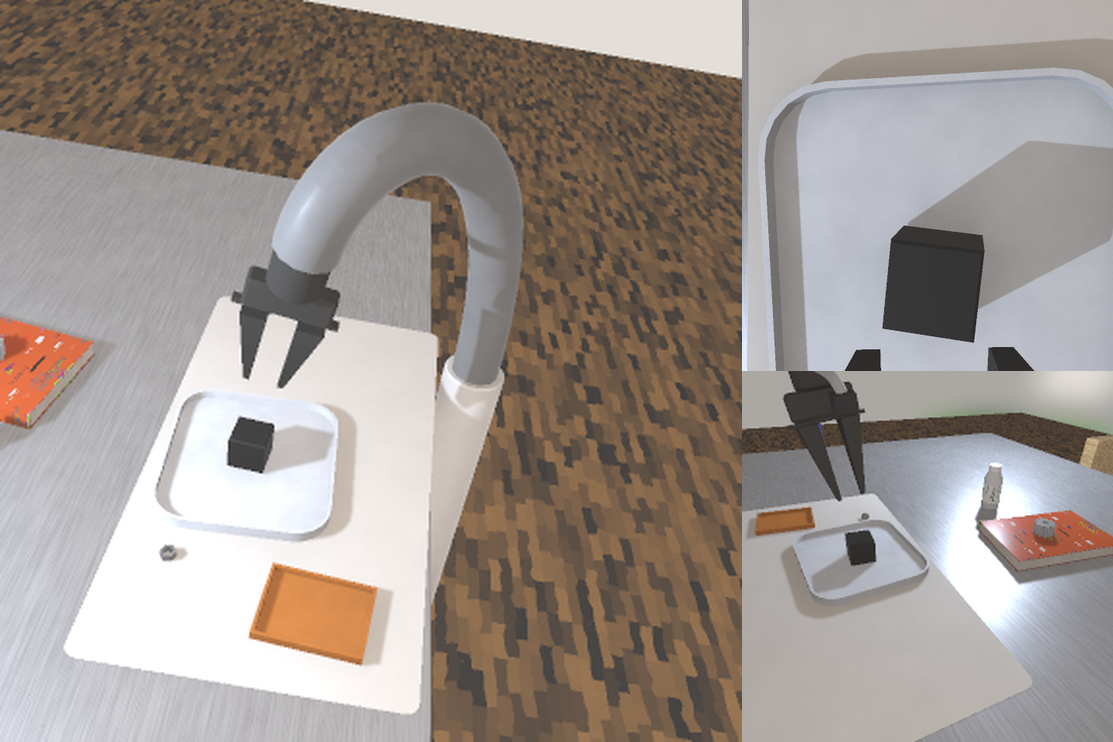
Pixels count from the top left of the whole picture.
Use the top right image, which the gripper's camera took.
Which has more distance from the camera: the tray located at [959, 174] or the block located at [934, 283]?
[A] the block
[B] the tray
[B]
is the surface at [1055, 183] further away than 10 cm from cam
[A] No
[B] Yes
[B]
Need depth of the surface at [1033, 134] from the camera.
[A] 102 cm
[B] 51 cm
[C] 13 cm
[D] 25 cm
[D]
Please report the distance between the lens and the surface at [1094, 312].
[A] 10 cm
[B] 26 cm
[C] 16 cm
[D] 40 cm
[B]
